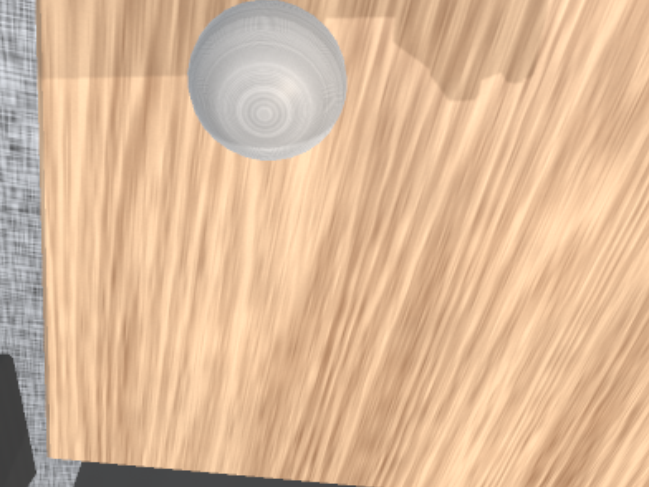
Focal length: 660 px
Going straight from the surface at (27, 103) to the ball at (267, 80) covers 1046 millimeters.
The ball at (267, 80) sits 148 millimeters from the camera.
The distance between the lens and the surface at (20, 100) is 1066 millimeters.
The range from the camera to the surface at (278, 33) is 149 millimeters.
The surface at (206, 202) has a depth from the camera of 211 millimeters.
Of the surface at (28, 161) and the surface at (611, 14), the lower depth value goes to the surface at (611, 14).
